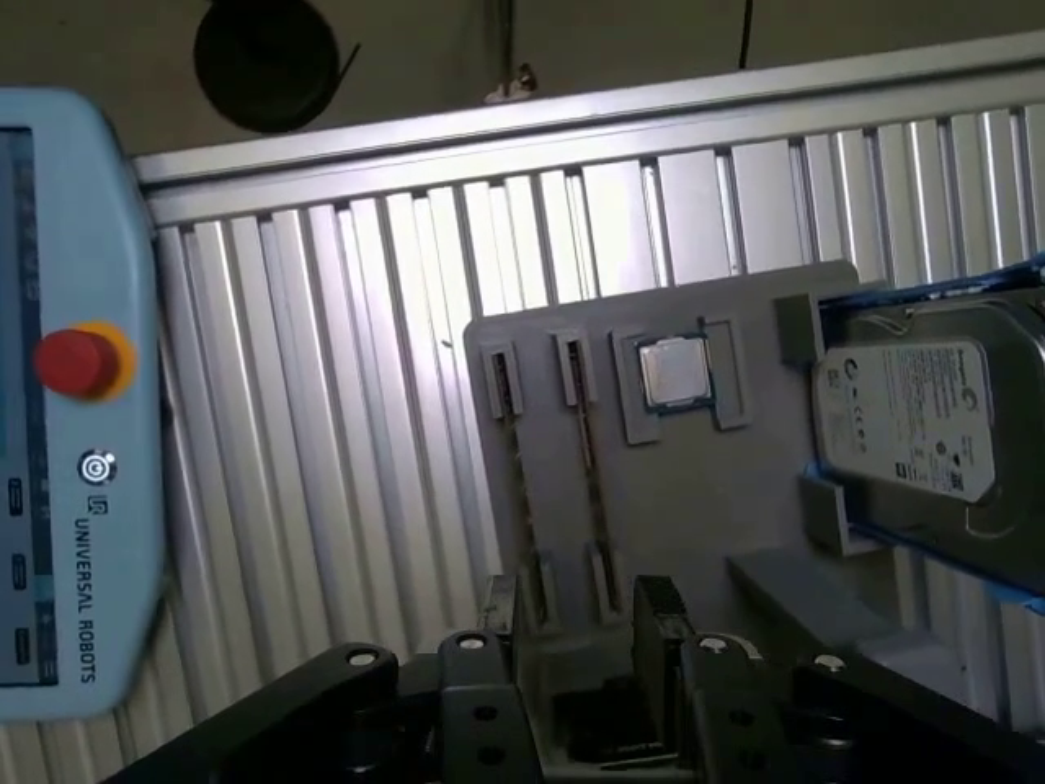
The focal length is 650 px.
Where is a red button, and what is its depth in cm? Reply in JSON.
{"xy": [74, 360], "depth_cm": 27.5}
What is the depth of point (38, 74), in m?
1.080
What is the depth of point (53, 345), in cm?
27.3
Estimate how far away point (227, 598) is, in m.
0.335
